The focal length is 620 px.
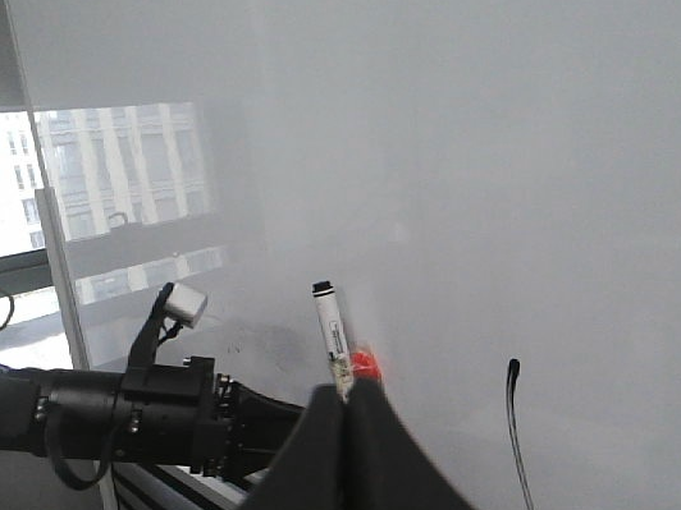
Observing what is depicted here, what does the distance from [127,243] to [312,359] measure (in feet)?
1.11

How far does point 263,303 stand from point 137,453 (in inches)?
6.95

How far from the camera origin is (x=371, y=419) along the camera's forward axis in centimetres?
9.5

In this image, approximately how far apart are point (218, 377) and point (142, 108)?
12.41 inches

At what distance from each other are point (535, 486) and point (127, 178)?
1.731 ft

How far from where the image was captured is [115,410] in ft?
1.29

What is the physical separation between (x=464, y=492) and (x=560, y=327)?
145mm

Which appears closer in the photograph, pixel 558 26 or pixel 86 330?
pixel 558 26

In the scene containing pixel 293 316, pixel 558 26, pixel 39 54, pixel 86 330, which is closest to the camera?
pixel 558 26

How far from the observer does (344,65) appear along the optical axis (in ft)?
1.30

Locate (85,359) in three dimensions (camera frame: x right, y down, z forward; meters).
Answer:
(-0.382, 0.157, 0.950)

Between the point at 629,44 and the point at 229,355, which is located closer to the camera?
the point at 629,44

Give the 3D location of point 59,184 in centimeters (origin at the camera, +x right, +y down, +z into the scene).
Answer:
(-38.3, -9.6, 86.8)

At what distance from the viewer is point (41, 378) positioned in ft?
1.31

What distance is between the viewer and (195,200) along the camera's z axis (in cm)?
58.8

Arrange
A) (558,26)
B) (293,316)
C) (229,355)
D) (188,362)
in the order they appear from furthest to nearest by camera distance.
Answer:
(229,355) > (293,316) > (188,362) > (558,26)

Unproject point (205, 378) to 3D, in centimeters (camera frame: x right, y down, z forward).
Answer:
(-9.0, 8.3, 42.0)

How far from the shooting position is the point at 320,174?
44.1cm

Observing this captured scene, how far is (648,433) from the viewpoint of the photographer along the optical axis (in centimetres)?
29.9

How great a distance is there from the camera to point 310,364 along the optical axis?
0.51m

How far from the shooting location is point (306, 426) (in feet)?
0.31

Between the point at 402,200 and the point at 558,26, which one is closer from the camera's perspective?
the point at 558,26

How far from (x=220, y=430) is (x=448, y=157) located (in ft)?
0.69
